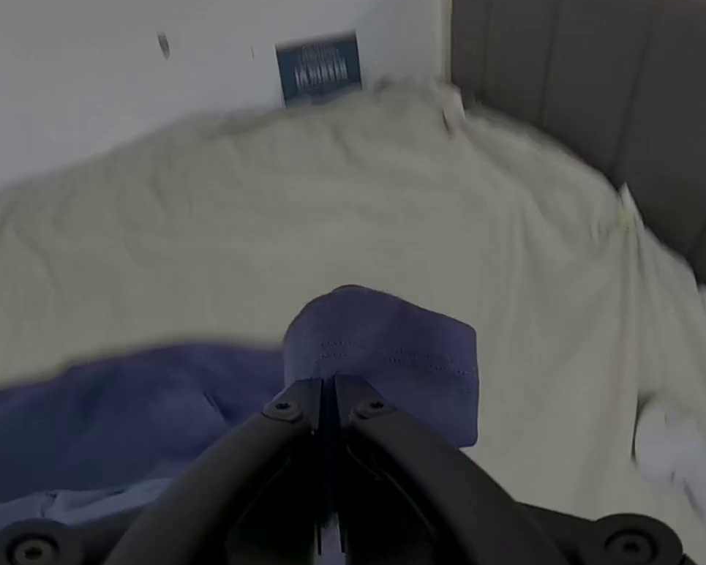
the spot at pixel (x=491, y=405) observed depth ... 0.32 m.
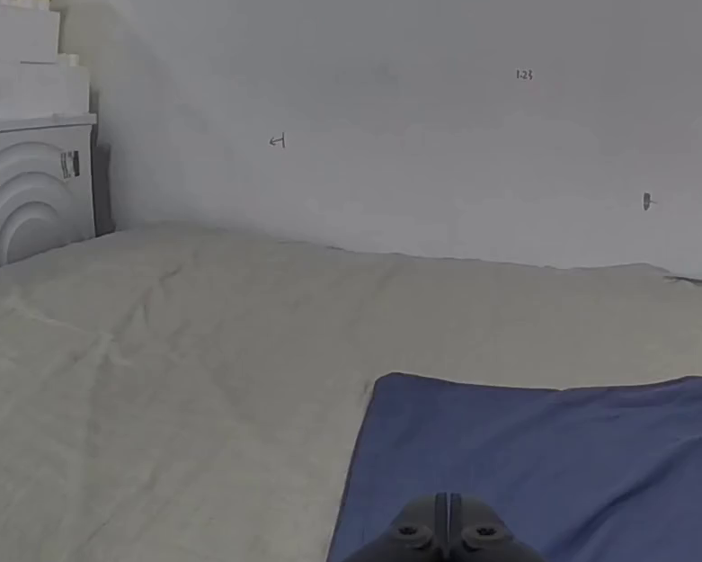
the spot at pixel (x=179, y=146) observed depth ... 1.46 m.
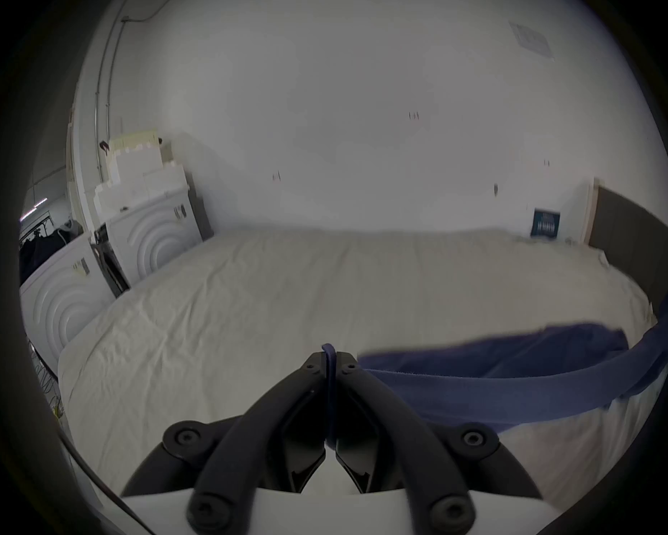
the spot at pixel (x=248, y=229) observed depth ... 1.02 m.
